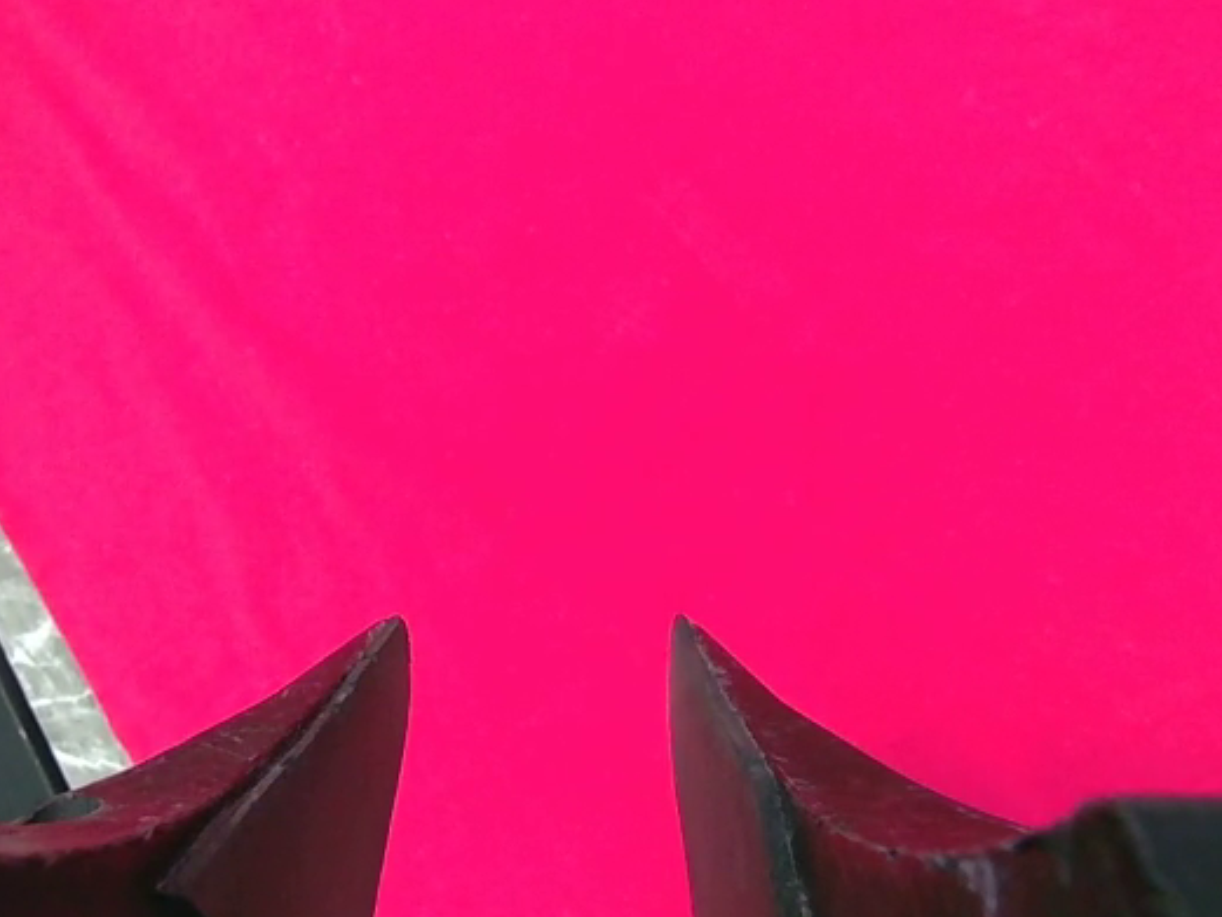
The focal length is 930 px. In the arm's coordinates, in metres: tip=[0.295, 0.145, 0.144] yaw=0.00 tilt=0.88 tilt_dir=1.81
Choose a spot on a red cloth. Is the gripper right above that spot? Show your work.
Red cloth: pixel (838, 317)
Going straight down, the gripper lands at: (677, 581)
Gap right in the image ≈ 0.046 m
Gap up in the image ≈ 0.075 m
Image right, in the arm's axes = (cos(yaw), sin(yaw)) = (cos(0.00), sin(0.00)) = (1.000, 0.000)
Image up, in the arm's axes = (-sin(yaw), cos(yaw)) = (0.000, 1.000)
Move = gap right * image right + gap up * image up = 0.046 * (1.000, 0.000) + 0.075 * (0.000, 1.000) = (0.046, 0.075) m
Target = tip + move = (0.295, 0.145) + (0.046, 0.075) = (0.341, 0.220) m
Distance to move = sqrt(0.046^2 + 0.075^2) = 0.088 m
Lined up (within 0.02 m)? 0.088 >= 0.02, so no
